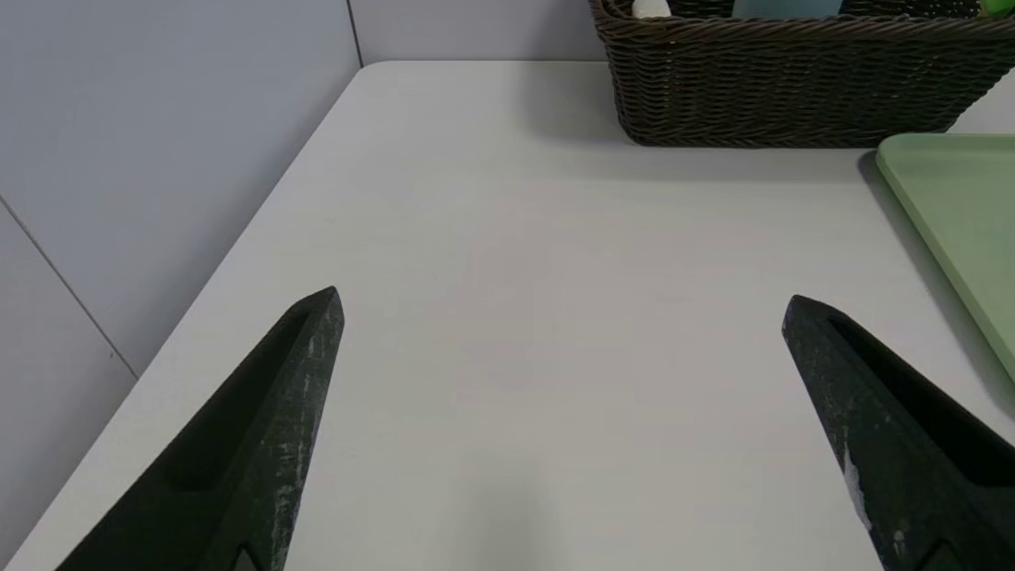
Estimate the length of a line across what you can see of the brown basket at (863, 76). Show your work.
True size ≈ 25.2 cm
Edges: (610, 69), (1008, 69)
Size in pixels = 1008 - 610 = 398 px
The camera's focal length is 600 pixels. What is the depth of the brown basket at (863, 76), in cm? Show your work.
Depth = focal length · true size / size in pixels = 600 · 25.2 / 398 = 38.0 cm
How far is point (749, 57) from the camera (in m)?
0.376
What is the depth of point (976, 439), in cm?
8.2
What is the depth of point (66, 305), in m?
0.276
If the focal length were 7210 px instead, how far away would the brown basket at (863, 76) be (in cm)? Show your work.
Depth = focal length · true size / size in pixels = 7210 · 25.2 / 398 = 456.5 cm
